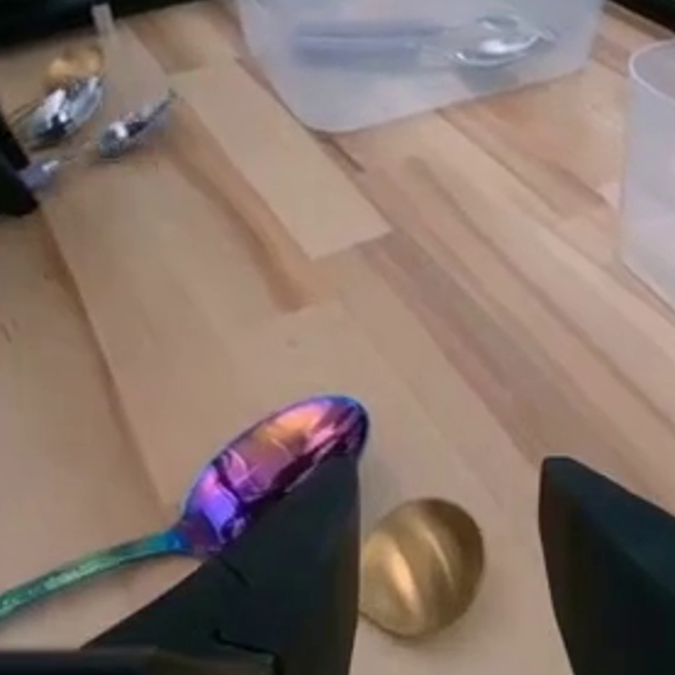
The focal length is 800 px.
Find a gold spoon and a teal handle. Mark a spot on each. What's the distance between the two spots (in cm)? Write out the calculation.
Gold spoon: at (422, 566), depth ≈ 21.5 cm
Teal handle: at (67, 588), depth ≈ 23.2 cm
Gap in the image plane ≈ 10.4 cm
Depth gap = 23.2 − 21.5 = 1.7 cm
Straight-line distance = √(gap in the image plane² + depth gap²) = √(10.4² + 1.7²) = 10.5 cm
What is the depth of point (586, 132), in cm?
40.9
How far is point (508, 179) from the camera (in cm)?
38.1
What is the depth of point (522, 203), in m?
0.37
